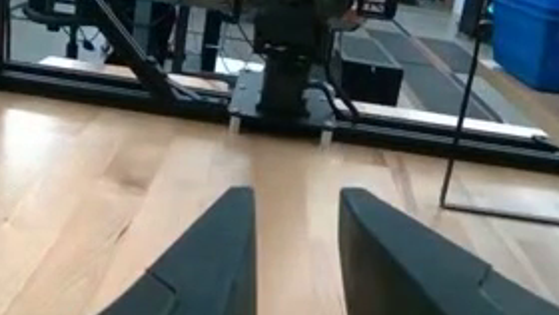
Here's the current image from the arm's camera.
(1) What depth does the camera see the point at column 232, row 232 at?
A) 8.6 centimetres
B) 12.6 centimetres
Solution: A) 8.6 centimetres
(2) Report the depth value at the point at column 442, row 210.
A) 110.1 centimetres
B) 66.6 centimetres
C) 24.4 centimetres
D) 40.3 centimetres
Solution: B) 66.6 centimetres
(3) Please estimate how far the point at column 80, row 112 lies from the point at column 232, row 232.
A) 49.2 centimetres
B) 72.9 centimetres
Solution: B) 72.9 centimetres
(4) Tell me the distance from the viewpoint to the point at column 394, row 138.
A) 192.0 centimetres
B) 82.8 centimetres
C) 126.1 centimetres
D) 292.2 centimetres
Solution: B) 82.8 centimetres
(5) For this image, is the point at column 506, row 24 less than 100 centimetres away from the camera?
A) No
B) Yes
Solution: B) Yes
